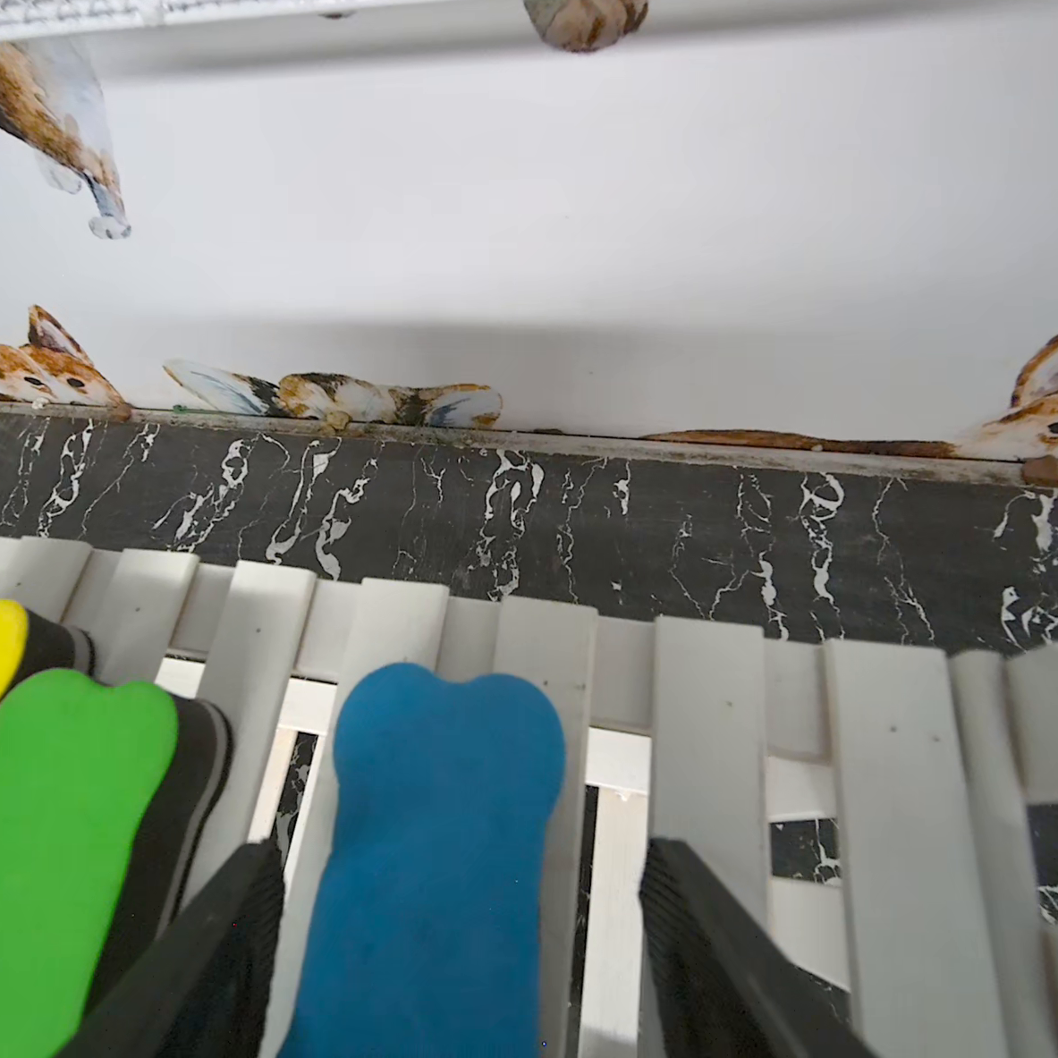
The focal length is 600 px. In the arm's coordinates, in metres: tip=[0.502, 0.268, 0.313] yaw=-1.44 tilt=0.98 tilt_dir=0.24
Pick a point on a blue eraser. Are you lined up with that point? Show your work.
Blue eraser: pixel (440, 820)
Spot straight below the gripper: (495, 877)
Gap right in the picture ≈ -0.009 m
Gap up in the picture ≈ 0.007 m
Picture right, in the arm's axes = (cos(yaw), sin(yaw)) = (cos(-1.44), sin(-1.44)) = (0.130, -0.991)
Picture up, in the arm's axes = (-sin(yaw), cos(yaw)) = (0.991, 0.130)
Move = gap right × picture right + gap up × picture up = -0.009 × (0.130, -0.991) + 0.007 × (0.991, 0.130) = (0.006, 0.010) m
Goal = tip + move = (0.502, 0.268) + (0.006, 0.010) = (0.508, 0.278) m
Distance to move = √(0.006² + 0.010²) = 0.012 m
Lined up (within 0.02 m)? 0.012 < 0.02, so yes
